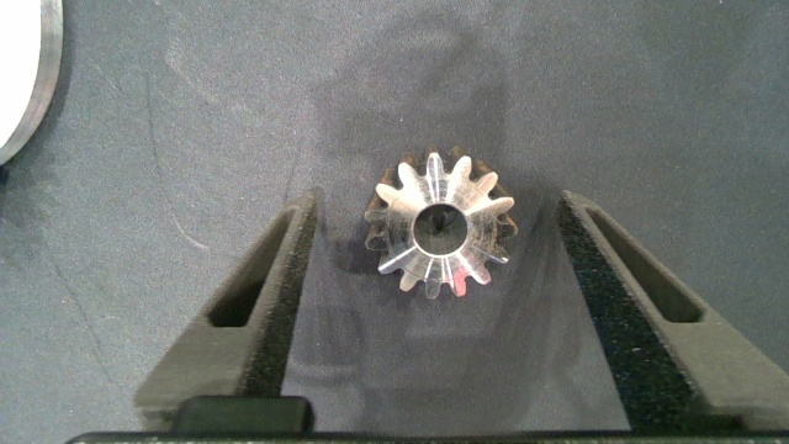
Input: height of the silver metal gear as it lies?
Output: 1.0 in.
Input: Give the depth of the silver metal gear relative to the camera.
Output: 4.6 in.
